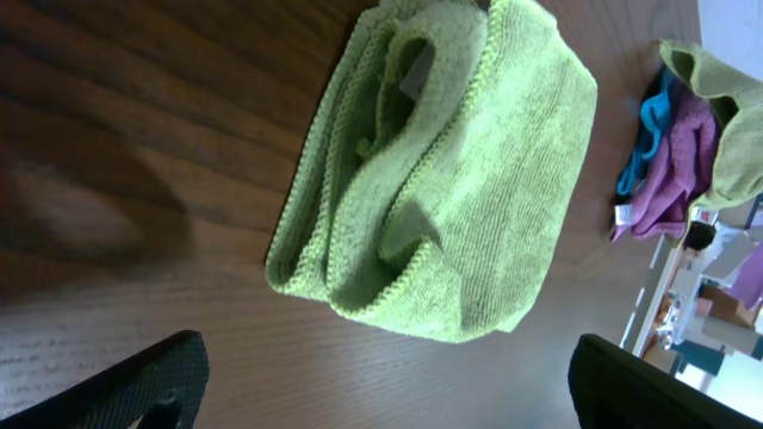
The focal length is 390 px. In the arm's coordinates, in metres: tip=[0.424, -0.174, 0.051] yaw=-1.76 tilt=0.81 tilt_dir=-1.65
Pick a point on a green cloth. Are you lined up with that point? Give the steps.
Green cloth: at (420, 225)
Where the gripper would land if lowered vertically: (257, 268)
Gap right in the image ≈ 0.053 m
Gap up in the image ≈ 0.008 m
Image right, in the arm's axes = (cos(yaw), sin(yaw)) = (cos(-1.76), sin(-1.76)) = (-0.188, -0.982)
Image up, in the arm's axes = (-sin(yaw), cos(yaw)) = (0.982, -0.188)
Move = gap right * image right + gap up * image up = 0.053 * (-0.188, -0.982) + 0.008 * (0.982, -0.188) = (-0.002, -0.054) m
Goal = tip + move = (0.424, -0.174) + (-0.002, -0.054) = (0.422, -0.228) m
Length of the move = sqrt((-0.002)^2 + (-0.054)^2) = 0.054 m
Lined up (within 0.02 m)? 0.054 >= 0.02, so no
